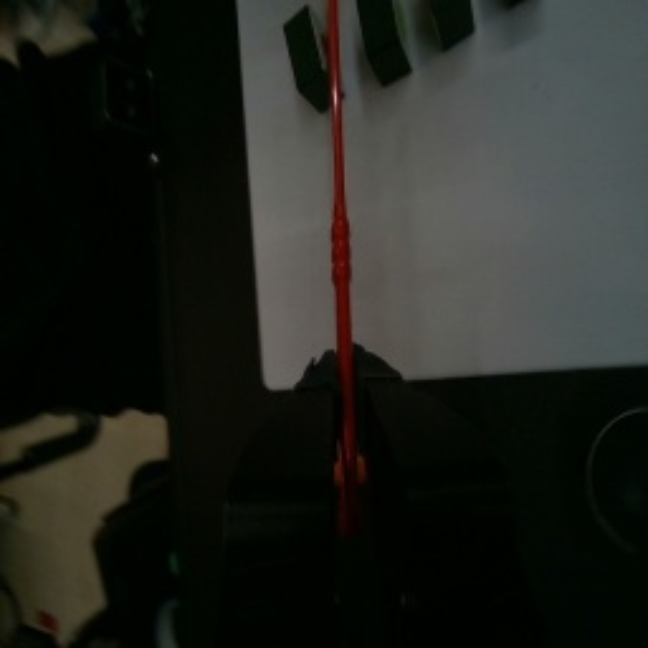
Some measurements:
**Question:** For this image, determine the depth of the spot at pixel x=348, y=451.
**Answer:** Approximately 0.113 m.

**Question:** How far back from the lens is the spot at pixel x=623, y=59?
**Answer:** Around 0.206 m.

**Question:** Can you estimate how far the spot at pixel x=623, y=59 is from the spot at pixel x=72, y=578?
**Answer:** The distance is about 2.015 m.

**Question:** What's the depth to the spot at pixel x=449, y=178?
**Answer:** Maybe 0.256 m.

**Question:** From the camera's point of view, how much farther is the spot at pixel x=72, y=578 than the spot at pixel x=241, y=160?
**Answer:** Around 1.230 m deeper.

